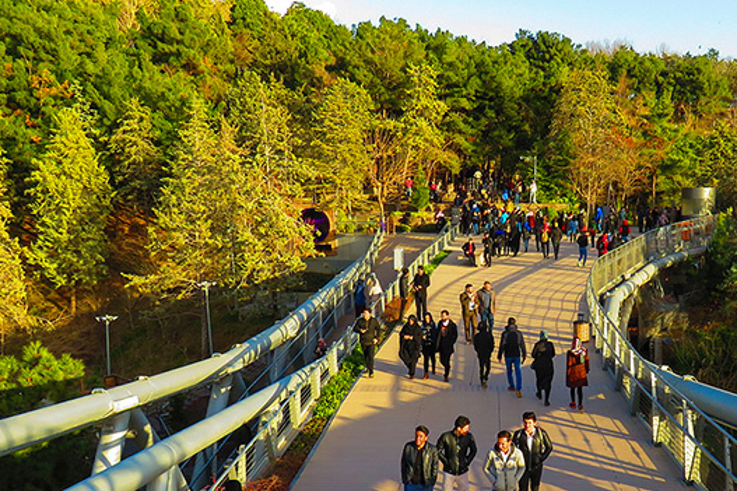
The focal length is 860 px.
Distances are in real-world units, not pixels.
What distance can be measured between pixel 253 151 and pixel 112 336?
1133 cm

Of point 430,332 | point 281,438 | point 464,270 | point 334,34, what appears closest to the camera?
point 281,438

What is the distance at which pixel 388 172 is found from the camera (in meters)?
50.7

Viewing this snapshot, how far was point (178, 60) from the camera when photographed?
6020 centimetres

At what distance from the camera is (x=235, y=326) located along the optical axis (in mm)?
36776

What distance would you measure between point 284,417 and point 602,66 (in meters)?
66.0

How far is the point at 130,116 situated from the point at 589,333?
1332 inches

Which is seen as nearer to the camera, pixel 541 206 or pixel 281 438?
pixel 281 438

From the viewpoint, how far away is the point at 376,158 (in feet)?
167

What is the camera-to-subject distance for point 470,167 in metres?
62.5

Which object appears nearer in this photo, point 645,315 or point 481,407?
point 481,407

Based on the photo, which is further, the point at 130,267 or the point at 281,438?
the point at 130,267

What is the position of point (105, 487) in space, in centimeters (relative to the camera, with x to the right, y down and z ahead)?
(-202, 188, 686)

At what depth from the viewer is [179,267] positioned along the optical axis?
34084mm

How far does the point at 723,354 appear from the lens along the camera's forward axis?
2915 centimetres

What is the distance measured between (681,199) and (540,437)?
41095 millimetres

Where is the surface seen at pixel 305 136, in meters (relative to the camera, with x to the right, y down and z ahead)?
(-3.20, -5.70, 47.34)

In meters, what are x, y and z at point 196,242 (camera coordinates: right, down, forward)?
(-6.33, -0.03, 33.60)

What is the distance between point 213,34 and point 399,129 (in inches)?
707

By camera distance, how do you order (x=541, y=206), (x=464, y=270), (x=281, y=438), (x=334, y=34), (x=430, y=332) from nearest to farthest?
1. (x=281, y=438)
2. (x=430, y=332)
3. (x=464, y=270)
4. (x=541, y=206)
5. (x=334, y=34)

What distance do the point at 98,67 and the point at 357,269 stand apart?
3247cm

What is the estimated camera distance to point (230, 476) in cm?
874

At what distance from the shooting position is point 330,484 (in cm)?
985
